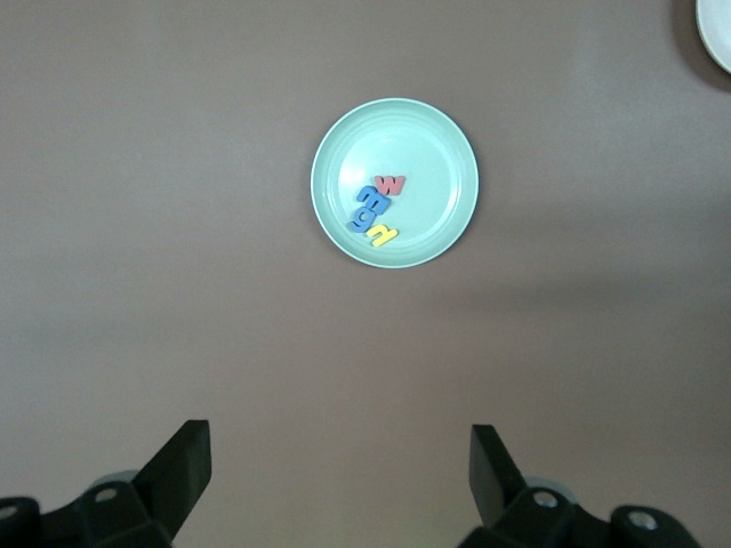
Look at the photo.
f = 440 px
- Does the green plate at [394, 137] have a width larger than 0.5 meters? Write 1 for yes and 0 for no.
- 0
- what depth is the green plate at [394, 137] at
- The camera is 0.53 meters from the green plate at [394, 137].
